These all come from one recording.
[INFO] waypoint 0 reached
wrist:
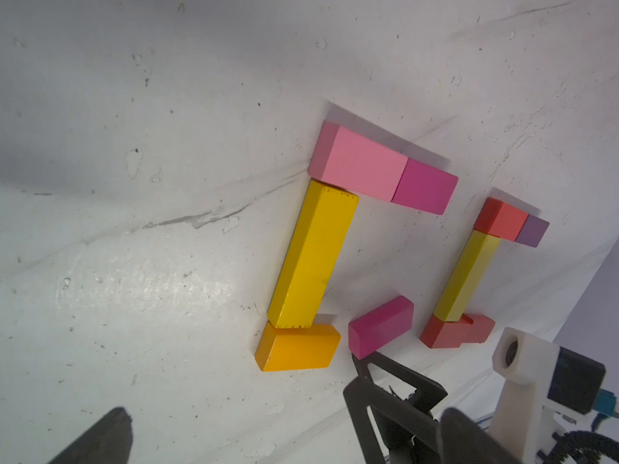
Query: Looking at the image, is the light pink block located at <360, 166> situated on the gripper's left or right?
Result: Right.
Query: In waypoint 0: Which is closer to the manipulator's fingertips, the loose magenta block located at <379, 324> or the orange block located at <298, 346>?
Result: The orange block.
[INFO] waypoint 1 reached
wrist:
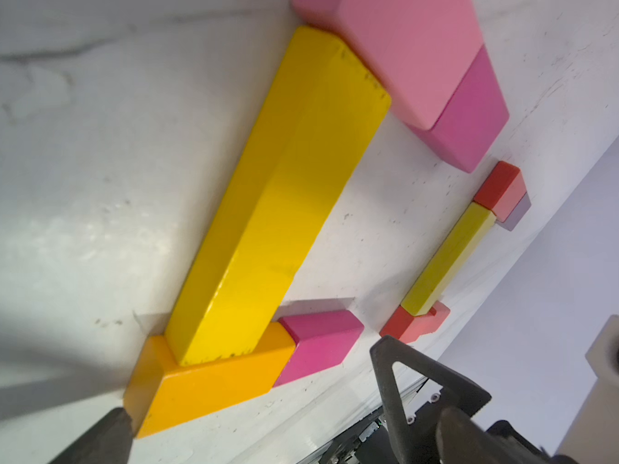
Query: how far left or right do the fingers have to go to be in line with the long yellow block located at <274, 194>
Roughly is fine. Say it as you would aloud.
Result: Left three millimetres.
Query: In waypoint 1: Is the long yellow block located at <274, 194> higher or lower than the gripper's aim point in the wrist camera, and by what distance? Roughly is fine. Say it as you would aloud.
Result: Up sixty-five millimetres.
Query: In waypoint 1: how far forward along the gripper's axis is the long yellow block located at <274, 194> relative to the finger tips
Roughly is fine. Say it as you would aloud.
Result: Twelve millimetres.
